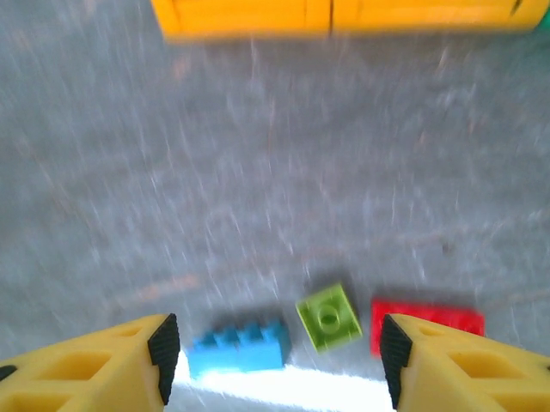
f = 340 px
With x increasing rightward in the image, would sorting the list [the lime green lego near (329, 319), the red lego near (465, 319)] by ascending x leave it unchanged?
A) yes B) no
A
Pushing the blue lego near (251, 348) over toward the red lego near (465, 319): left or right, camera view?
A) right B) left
A
